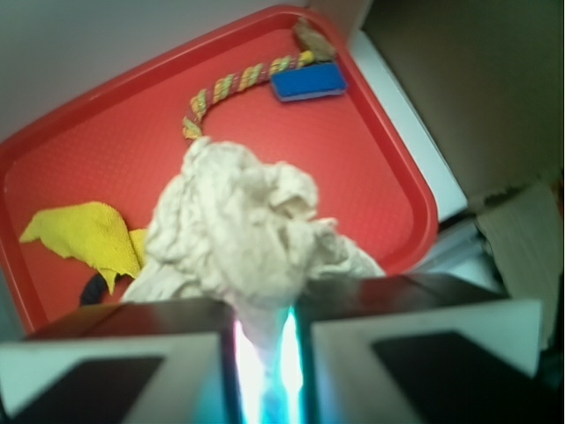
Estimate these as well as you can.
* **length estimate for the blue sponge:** 7.0 cm
